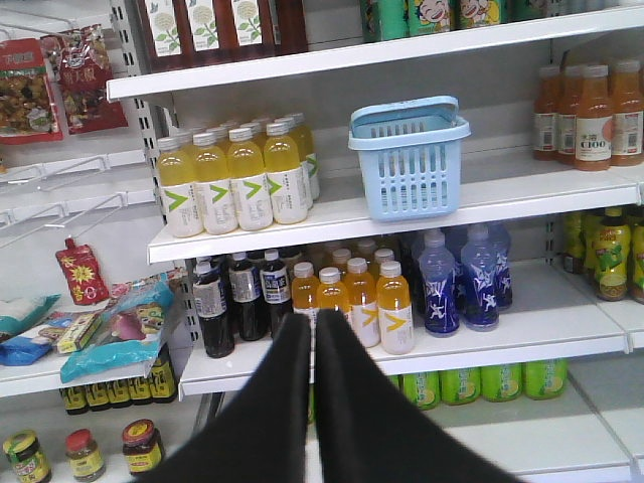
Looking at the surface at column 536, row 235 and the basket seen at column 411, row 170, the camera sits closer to the basket seen at column 411, row 170.
